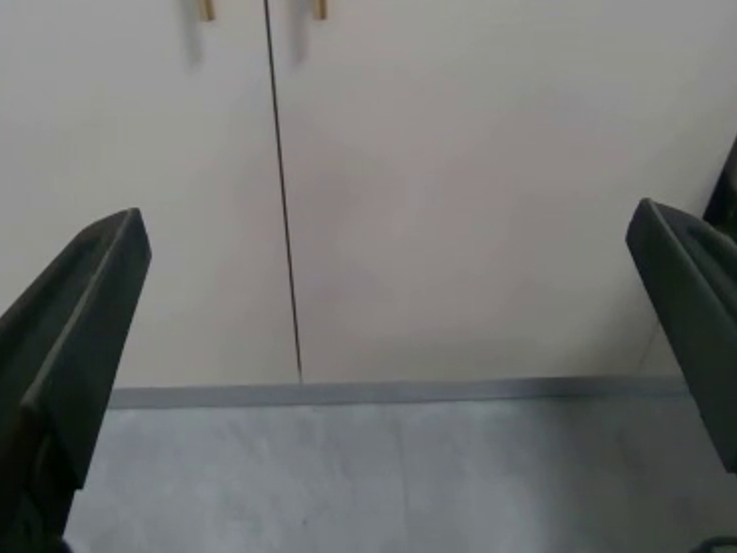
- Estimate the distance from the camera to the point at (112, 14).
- 46.0 cm
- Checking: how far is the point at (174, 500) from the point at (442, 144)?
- 53.0 cm
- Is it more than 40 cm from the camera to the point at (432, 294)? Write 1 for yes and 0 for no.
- 1
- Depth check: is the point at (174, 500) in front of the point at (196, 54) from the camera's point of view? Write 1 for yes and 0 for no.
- 0
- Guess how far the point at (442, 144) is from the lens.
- 55.3 cm
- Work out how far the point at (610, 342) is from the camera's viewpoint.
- 74.0 cm
